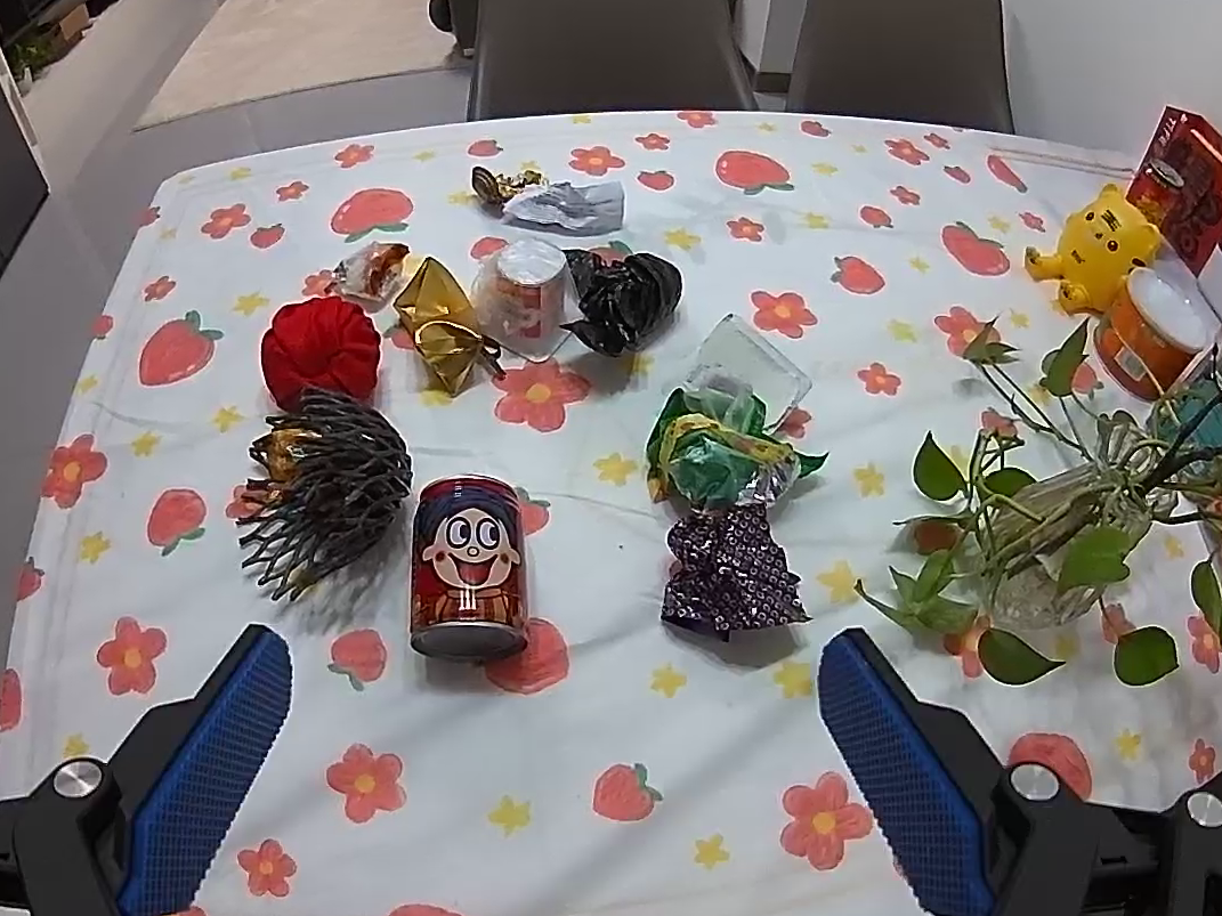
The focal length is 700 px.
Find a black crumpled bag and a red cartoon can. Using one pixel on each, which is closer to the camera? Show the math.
Black crumpled bag: at (628, 300), depth ≈ 49.0 cm
Red cartoon can: at (467, 566), depth ≈ 35.7 cm
Depths: 35.7 < 49.0
Closer: red cartoon can
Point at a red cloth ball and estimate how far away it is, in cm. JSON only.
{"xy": [321, 350], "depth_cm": 44.7}
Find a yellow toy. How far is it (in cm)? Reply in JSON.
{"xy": [1099, 245], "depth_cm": 51.2}
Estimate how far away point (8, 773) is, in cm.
32.9
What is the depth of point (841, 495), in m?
0.45
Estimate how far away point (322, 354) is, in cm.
44.7
